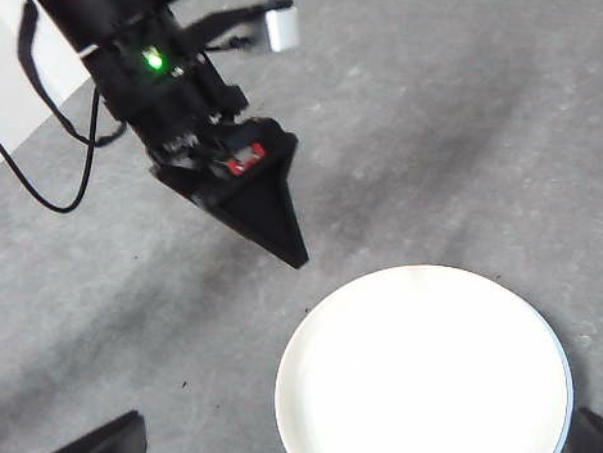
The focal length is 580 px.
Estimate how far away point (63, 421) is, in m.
0.51
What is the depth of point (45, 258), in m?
0.64
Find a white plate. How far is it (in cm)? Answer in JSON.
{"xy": [425, 397], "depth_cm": 42.9}
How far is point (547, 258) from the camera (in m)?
0.48
